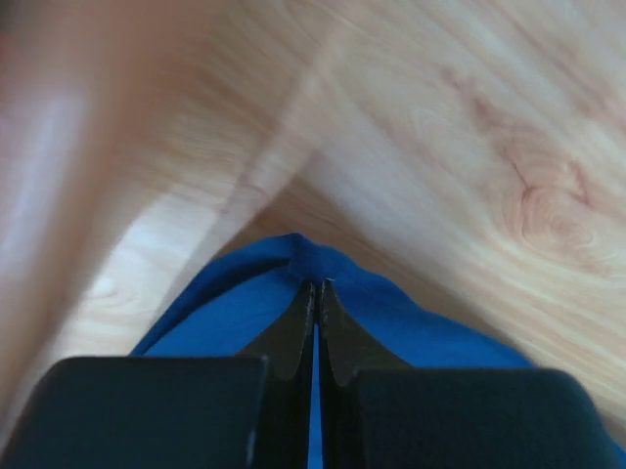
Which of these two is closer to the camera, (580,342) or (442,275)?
(442,275)

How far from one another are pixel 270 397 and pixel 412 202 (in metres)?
0.193

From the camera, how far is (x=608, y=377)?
294 millimetres

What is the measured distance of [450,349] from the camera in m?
0.259

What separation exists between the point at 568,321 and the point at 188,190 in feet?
0.880

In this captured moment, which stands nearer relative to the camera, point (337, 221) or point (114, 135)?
point (114, 135)

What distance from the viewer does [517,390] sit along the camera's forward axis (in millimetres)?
32

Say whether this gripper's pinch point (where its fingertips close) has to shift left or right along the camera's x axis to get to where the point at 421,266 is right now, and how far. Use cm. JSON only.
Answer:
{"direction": "right", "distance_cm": 6.4}

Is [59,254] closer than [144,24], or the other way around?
[144,24]

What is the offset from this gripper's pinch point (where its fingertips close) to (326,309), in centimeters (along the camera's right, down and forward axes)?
(0.3, 0.0, -3.9)

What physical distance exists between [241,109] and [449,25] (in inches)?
4.35

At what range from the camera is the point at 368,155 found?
0.205m

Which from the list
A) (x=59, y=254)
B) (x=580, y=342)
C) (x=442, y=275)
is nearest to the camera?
(x=59, y=254)

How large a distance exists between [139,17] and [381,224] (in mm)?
157

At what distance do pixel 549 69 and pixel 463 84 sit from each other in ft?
0.155

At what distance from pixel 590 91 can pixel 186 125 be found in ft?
0.708

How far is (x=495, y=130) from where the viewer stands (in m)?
0.208

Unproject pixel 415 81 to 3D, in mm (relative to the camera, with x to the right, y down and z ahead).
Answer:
(49, -79, 193)

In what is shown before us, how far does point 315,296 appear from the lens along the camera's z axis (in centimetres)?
12.7

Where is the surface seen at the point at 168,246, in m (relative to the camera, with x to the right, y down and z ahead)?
(-0.084, 0.005, 0.212)

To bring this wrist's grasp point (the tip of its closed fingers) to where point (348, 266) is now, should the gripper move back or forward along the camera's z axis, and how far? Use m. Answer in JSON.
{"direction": "forward", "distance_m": 0.081}

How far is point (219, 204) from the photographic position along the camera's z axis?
0.206m

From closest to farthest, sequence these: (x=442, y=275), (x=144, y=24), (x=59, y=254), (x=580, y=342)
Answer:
(x=144, y=24) < (x=59, y=254) < (x=442, y=275) < (x=580, y=342)

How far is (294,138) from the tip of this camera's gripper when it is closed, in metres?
0.087

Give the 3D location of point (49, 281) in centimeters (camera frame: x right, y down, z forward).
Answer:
(-15.1, 2.5, 21.1)

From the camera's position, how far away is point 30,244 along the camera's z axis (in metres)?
0.202

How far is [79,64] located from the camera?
0.173 metres
